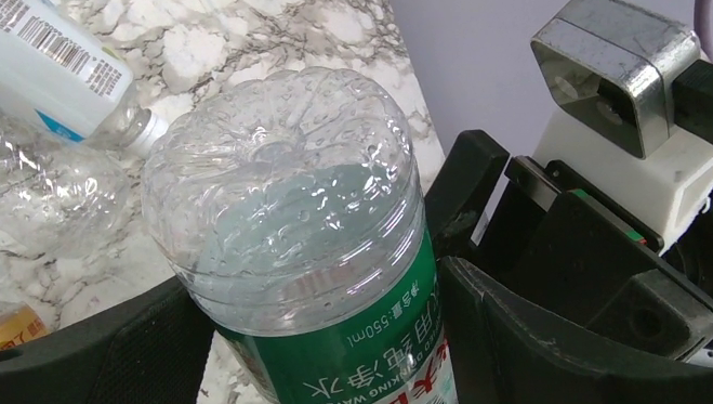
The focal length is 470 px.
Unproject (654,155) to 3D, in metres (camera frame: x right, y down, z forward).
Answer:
(0.094, -0.015, 0.148)

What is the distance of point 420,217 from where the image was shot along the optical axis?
0.370 feet

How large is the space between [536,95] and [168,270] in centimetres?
56.6

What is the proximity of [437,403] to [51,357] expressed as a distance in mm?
109

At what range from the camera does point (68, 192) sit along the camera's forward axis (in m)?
0.294

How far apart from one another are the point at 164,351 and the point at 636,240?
0.139m

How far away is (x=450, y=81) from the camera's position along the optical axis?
736 mm

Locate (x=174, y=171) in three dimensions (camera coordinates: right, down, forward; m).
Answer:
(-0.040, -0.007, 0.103)

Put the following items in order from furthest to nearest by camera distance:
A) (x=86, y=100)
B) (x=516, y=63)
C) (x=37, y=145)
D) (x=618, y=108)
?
(x=516, y=63) > (x=37, y=145) > (x=86, y=100) > (x=618, y=108)

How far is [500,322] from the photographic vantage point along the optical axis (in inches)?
3.58

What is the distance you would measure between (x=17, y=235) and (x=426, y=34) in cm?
61.5

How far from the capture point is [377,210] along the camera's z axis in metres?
0.098

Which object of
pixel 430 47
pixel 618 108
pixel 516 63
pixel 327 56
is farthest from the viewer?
pixel 430 47

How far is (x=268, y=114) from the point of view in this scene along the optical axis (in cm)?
11.1

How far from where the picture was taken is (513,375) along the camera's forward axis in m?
0.083

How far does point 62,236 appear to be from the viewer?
0.939 feet

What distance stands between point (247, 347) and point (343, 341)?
23mm

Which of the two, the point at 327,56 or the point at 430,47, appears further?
the point at 430,47

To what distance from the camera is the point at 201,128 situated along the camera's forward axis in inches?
4.37

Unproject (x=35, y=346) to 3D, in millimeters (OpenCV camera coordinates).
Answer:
(-55, 25, 79)

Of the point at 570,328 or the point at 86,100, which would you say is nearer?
the point at 570,328
